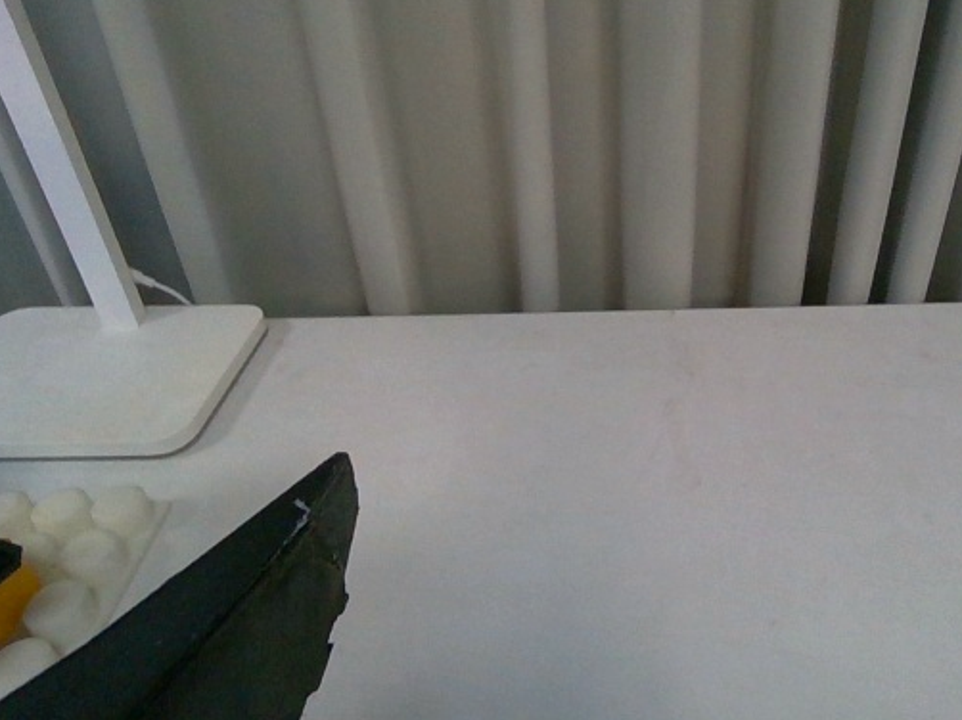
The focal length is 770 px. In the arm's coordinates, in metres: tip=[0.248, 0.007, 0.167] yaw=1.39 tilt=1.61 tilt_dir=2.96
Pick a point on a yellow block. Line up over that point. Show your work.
Yellow block: at (6, 606)
Going straight down, the gripper lands: below the picture
Error right in the picture ≈ -0.284 m
Error up in the picture ≈ 0.161 m
Picture right, in the arm's axes = (cos(yaw), sin(yaw)) = (cos(1.39), sin(1.39)) = (0.180, 0.984)
Picture up, in the arm's axes = (-sin(yaw), cos(yaw)) = (-0.984, 0.180)
Move = error right * picture right + error up * picture up = -0.284 * (0.180, 0.984) + 0.161 * (-0.984, 0.180) = (-0.210, -0.250) m
New position = tip + move = (0.248, 0.007) + (-0.210, -0.250) = (0.038, -0.243) m
Length of the move = sqrt((-0.210)^2 + (-0.250)^2) = 0.326 m
Lined up before the move (within 0.02 m)? 0.326 >= 0.02, so no
